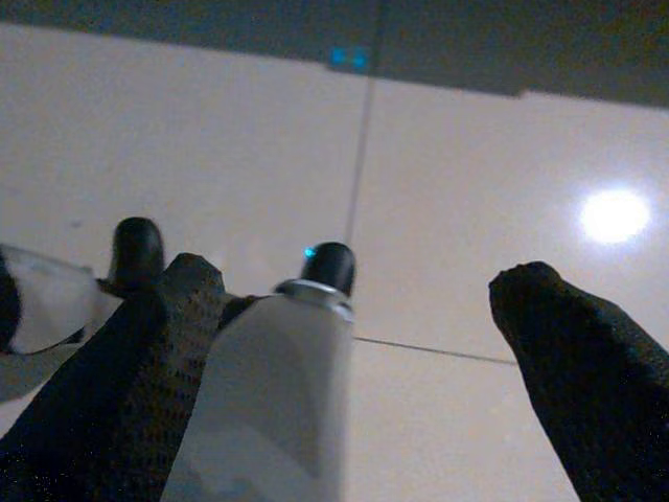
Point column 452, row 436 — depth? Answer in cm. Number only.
59.4
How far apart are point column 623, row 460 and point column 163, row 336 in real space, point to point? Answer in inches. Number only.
2.9
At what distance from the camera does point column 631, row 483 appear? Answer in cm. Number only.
6.0
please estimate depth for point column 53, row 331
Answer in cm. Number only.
33.7
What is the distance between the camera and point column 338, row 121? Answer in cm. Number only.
60.1
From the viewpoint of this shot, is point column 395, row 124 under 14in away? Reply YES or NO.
NO
